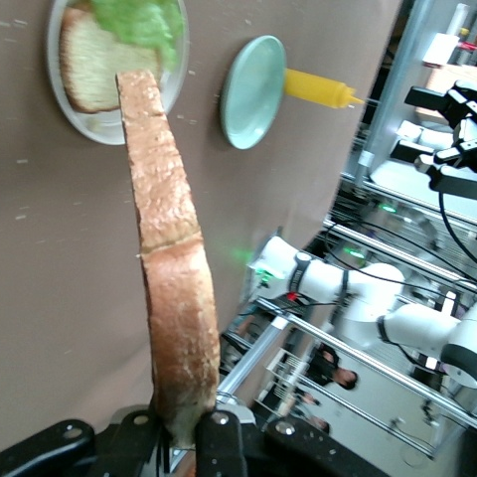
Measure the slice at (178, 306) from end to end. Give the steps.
True span ≈ 12.3 cm
Opposite edges: (152, 76), (193, 433)
Span in the image = sqrt((193 - 152)^2 + (433 - 76)^2) = 359 px
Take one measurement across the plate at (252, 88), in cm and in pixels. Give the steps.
True span ≈ 19.7 cm
Opposite edges: (232, 145), (274, 37)
Span in the image = sqrt((274 - 232)^2 + (145 - 37)^2) = 116 px
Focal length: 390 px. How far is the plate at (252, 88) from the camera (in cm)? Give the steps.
Depth = focal length * true span / span in the image = 390 * 19.7 / 116 = 66.2 cm
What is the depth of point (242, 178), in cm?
85.8
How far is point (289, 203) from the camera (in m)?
1.214
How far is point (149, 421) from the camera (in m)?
0.114
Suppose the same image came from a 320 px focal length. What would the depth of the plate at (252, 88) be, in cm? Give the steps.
Depth = focal length * true span / span in the image = 320 * 19.7 / 116 = 54.3 cm
